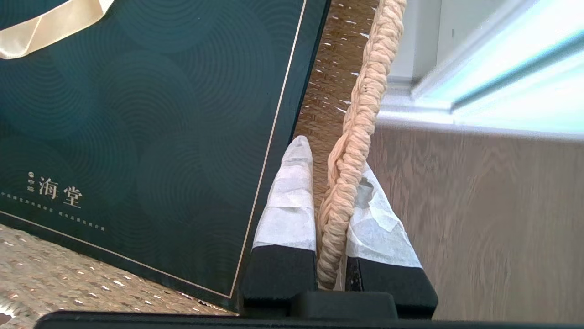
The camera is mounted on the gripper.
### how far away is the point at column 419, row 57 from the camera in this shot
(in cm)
63.2 cm

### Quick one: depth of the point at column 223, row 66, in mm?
172 mm

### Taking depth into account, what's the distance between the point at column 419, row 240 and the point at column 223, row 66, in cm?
74.9 cm

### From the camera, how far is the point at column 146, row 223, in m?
0.202 m

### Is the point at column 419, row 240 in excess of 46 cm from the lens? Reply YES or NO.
YES

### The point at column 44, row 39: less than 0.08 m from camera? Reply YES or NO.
NO

